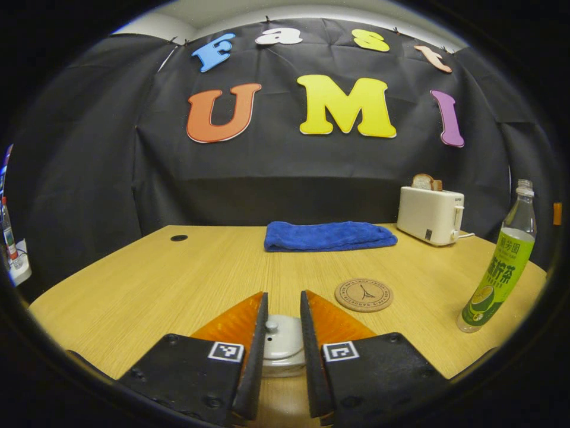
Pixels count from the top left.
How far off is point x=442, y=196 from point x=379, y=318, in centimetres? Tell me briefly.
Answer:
It's about 35.7 cm.
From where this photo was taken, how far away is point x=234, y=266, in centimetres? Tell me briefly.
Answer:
Looks like 34.1 cm.
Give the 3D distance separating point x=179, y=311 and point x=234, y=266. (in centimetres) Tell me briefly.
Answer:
Best guess: 16.0 cm.
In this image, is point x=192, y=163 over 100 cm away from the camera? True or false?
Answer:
False
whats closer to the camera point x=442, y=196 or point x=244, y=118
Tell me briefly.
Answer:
Looks like point x=442, y=196.
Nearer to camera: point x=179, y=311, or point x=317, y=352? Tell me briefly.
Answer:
Point x=317, y=352 is nearer.
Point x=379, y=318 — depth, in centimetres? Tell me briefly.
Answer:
I'd estimate 17.9 cm.
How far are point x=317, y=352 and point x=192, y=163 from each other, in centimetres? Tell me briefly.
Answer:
Estimated: 70.9 cm.
